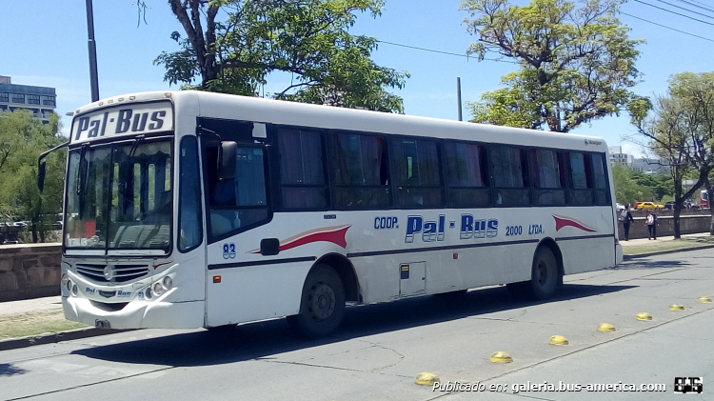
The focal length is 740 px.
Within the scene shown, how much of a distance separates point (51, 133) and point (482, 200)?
31.8 meters

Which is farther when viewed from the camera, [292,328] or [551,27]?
[551,27]

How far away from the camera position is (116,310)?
8.98 meters

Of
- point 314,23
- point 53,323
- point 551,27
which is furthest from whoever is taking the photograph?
point 551,27

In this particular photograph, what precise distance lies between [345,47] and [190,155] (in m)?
8.28

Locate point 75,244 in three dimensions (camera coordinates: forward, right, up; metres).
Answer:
(9.62, -3.64, -0.57)

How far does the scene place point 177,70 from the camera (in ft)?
51.4

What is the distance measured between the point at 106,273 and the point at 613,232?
11527mm

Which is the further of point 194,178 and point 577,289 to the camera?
point 577,289

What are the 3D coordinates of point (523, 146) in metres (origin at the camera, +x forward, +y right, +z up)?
(14.38, 3.21, 1.05)

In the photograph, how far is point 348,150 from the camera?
10.9 metres

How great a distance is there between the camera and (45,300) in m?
14.6

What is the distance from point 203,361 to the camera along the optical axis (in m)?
9.08

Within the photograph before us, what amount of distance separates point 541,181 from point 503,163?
134 centimetres

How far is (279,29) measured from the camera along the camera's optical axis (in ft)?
51.1

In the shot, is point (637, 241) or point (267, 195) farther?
point (637, 241)

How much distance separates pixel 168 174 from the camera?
29.1 feet

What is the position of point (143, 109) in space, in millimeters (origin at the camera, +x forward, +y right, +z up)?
(9281, -2663, 1139)

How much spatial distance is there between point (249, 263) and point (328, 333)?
5.92 feet

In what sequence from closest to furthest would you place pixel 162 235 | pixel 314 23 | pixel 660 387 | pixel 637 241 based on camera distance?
pixel 660 387, pixel 162 235, pixel 314 23, pixel 637 241

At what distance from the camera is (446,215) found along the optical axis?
12438 mm

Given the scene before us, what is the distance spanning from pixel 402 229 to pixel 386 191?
2.06ft

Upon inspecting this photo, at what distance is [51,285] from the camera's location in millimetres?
15391
